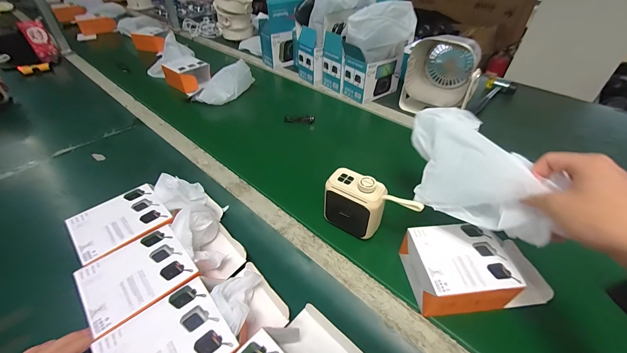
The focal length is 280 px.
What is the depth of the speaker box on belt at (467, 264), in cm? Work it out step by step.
Opposite edges: (408, 281), (536, 268)
True span ≈ 16.9 cm
Apparent span = √((536 − 408)² + (281 − 268)²) = 129 px
Depth = focal length × true span / apparent span = 280 × 16.9 / 129 = 36.7 cm
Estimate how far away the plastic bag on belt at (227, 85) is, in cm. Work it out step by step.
Opposite edges: (195, 100), (243, 60)
True span ≈ 17.1 cm
Apparent span = √((243 − 195)² + (100 − 60)²) = 62 px
Depth = focal length × true span / apparent span = 280 × 17.1 / 62 = 77.2 cm
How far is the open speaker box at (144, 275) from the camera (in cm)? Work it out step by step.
Opposite edges: (83, 308), (183, 246)
True span ≈ 15.0 cm
Apparent span = √((183 − 83)² + (308 − 246)²) = 118 px
Depth = focal length × true span / apparent span = 280 × 15.0 / 118 = 35.6 cm
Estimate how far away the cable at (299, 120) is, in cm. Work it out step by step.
Opposite edges: (283, 120), (315, 120)
True span ≈ 7.9 cm
Apparent span = 315 − 283 = 32 px
Depth = focal length × true span / apparent span = 280 × 7.9 / 32 = 69.1 cm
